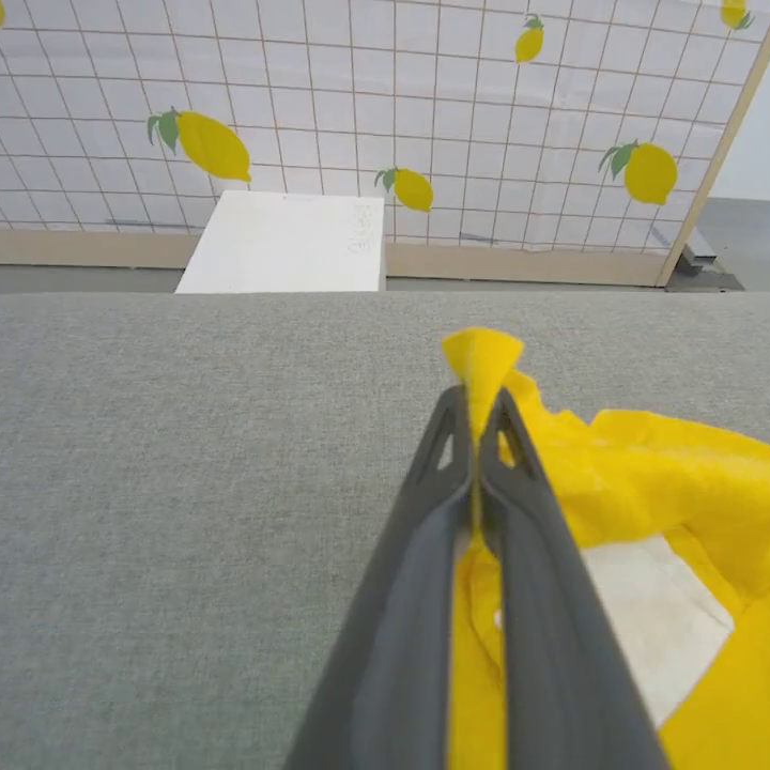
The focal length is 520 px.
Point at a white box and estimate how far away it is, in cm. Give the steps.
Pixel: (285, 242)
Edges: (198, 241), (381, 241)
Apparent size = 381 − 198 = 183 px
Actual size ≈ 22.3 cm
Depth = focal length × actual size / apparent size = 520 × 22.3 / 183 = 63.4 cm
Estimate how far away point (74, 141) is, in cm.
64.2
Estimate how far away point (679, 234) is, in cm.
80.6
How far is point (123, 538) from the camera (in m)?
0.169
